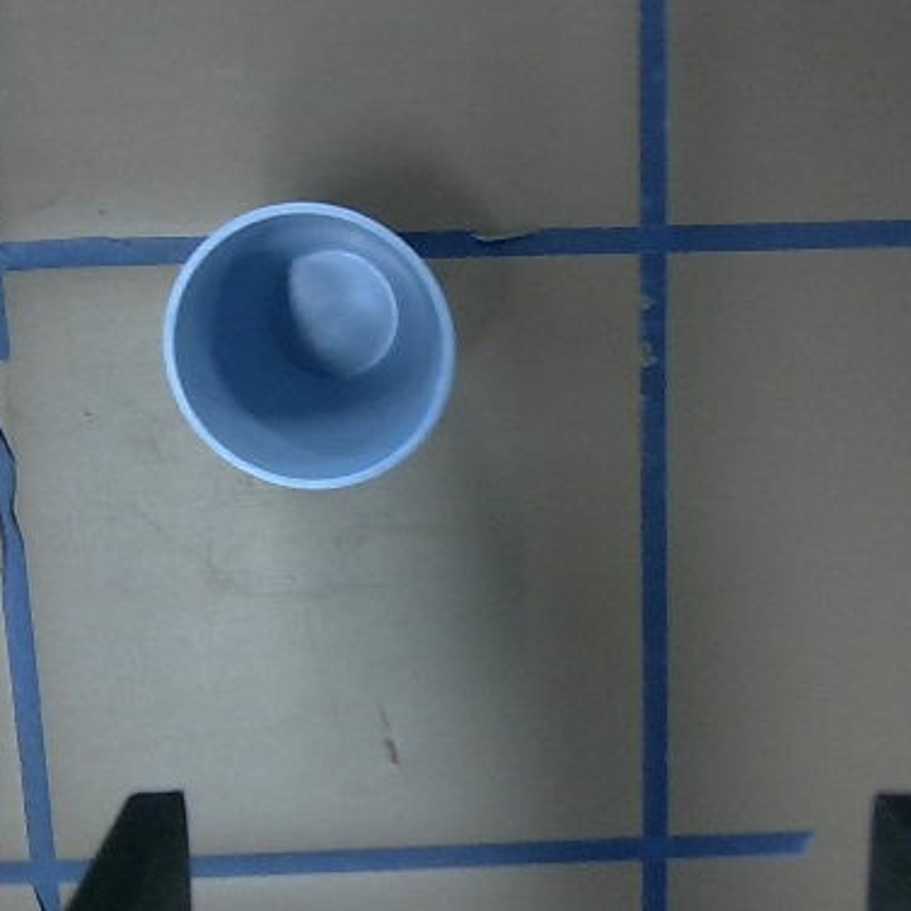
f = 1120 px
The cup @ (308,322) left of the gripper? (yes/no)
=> yes
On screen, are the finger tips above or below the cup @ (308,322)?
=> In the camera image, the finger tips are below the cup @ (308,322).
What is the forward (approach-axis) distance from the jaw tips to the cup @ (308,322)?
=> I'd say 0.255 m.
